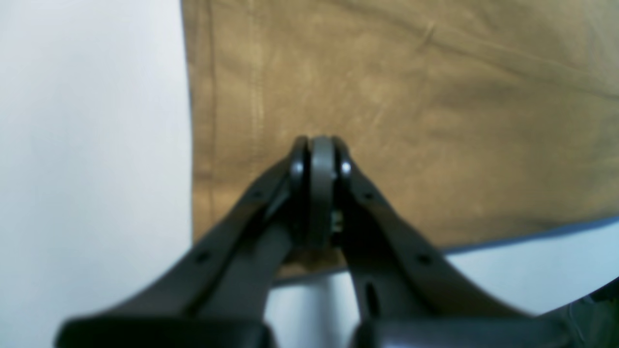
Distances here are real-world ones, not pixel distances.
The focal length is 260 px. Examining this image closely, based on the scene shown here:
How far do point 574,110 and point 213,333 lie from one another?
0.253 metres

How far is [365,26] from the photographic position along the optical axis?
14.0 centimetres

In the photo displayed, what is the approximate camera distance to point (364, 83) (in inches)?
5.72

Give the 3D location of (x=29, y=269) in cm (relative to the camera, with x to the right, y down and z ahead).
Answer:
(-11.3, 3.7, 10.2)

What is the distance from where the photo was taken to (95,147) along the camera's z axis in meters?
0.103

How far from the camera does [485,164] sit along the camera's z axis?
0.551ft

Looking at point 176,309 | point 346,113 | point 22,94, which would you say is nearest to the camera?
point 176,309

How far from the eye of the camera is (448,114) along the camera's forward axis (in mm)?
160

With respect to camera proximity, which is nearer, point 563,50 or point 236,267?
point 236,267

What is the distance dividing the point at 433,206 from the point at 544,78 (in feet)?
0.389

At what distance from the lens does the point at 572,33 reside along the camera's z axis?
0.176 metres

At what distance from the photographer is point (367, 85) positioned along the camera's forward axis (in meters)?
0.146

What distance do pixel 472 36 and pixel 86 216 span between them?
0.223m

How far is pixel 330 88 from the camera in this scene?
0.141 m

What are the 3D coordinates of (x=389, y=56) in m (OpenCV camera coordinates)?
(0.042, -0.067, 0.147)

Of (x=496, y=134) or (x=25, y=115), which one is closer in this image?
(x=25, y=115)

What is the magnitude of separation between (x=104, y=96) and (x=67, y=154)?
0.026m

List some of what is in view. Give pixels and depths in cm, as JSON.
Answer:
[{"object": "cloth", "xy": [411, 121], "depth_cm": 15.4}]
